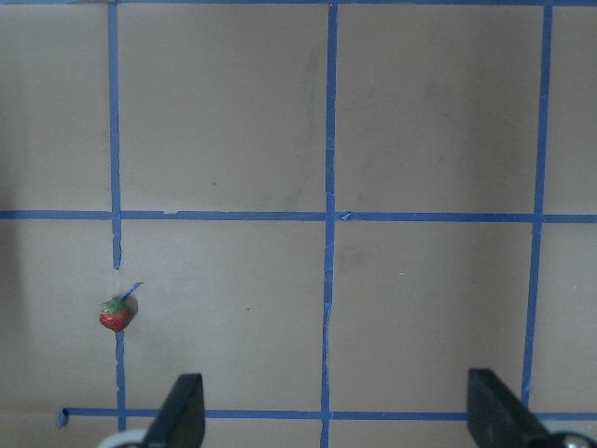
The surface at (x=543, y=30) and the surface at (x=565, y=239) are 9.3 in apart.
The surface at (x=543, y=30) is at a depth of 18.8 in.
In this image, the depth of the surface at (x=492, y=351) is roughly 20.0 in.
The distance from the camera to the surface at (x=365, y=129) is 19.2 in.
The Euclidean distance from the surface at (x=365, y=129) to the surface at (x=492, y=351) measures 11.8 in.
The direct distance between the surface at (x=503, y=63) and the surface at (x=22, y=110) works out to 21.3 in.
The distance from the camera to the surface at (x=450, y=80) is 19.0 in.
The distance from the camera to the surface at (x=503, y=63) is 18.9 in.
